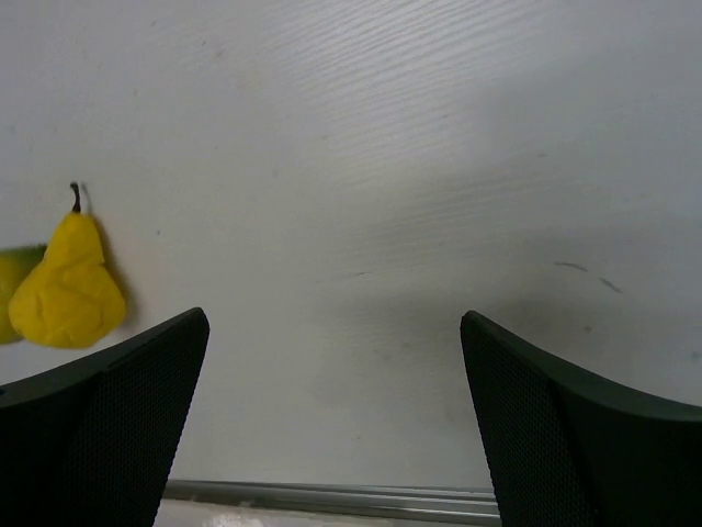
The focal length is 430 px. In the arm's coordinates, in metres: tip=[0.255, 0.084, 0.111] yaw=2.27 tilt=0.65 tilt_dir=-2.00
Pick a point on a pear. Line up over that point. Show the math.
Pear: pixel (65, 287)
Where the gripper would land: (395, 248)
Offset right in the image: about -0.196 m
Offset up in the image: about -0.030 m
Image right, in the arm's axes = (cos(yaw), sin(yaw)) = (cos(2.27), sin(2.27)) = (-0.644, 0.765)
Image up, in the arm's axes = (-sin(yaw), cos(yaw)) = (-0.765, -0.644)
Move = offset right * image right + offset up * image up = -0.196 * (-0.644, 0.765) + (-0.030) * (-0.765, -0.644) = (0.149, -0.131) m
Target = tip + move = (0.255, 0.084) + (0.149, -0.131) = (0.404, -0.047) m
Distance to move = sqrt(0.149^2 + (-0.131)^2) = 0.198 m
Lined up already (within 0.02 m)? 0.198 >= 0.02, so no
